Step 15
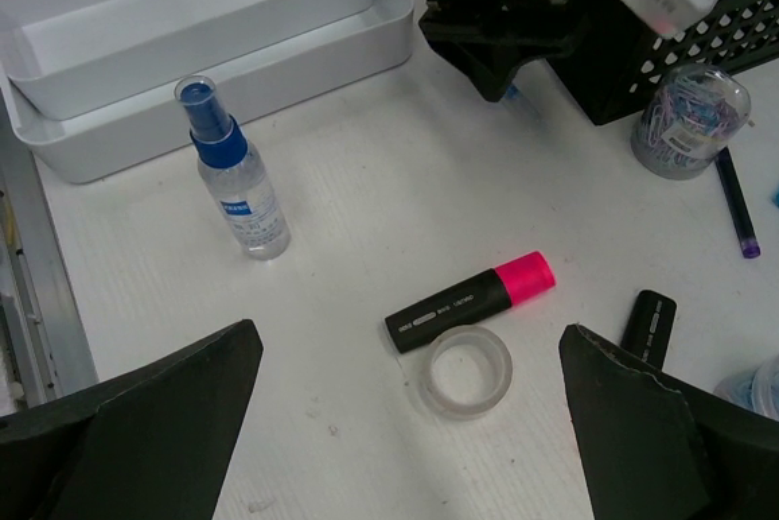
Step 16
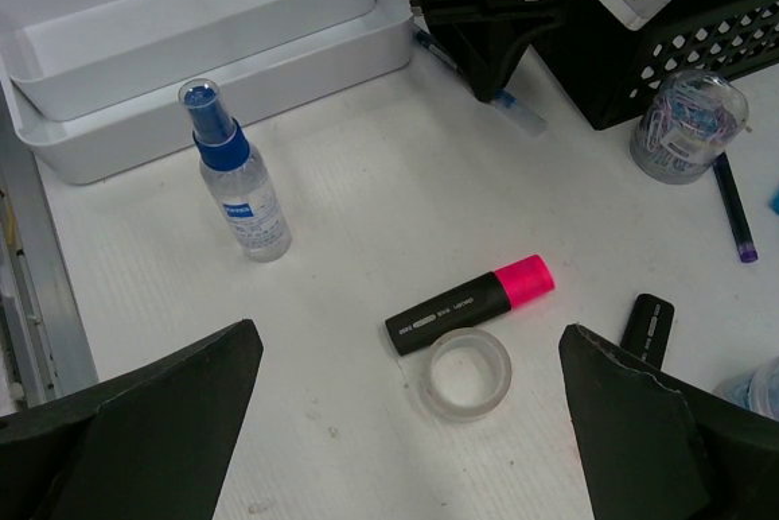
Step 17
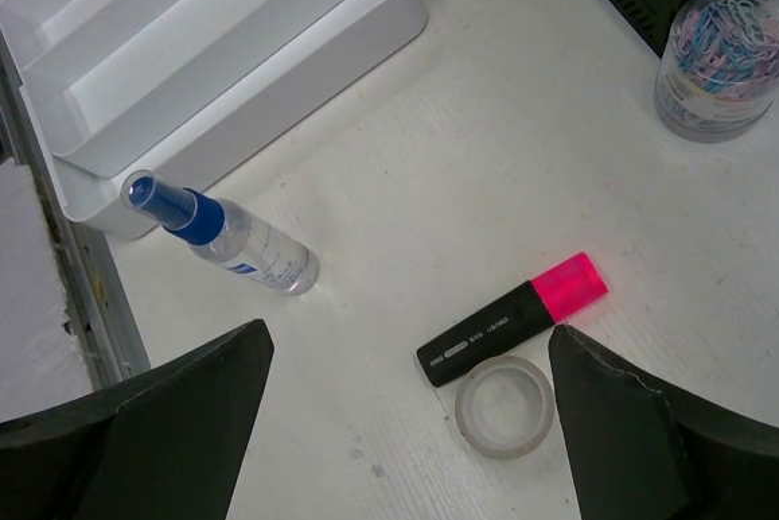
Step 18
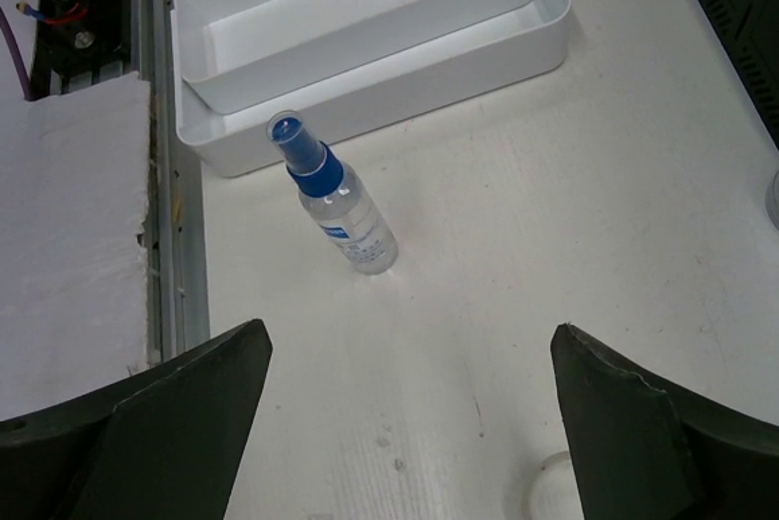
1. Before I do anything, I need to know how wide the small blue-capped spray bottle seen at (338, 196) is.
3.0 cm.
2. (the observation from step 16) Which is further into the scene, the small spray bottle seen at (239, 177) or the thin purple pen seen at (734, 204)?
The thin purple pen.
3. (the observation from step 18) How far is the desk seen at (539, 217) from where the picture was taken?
32.4 cm.
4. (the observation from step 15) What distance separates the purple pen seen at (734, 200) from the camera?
36.4 cm.
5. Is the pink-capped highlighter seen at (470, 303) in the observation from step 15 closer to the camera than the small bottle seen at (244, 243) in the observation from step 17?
No.
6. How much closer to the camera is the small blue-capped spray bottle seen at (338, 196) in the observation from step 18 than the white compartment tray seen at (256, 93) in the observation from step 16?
10.1 cm.
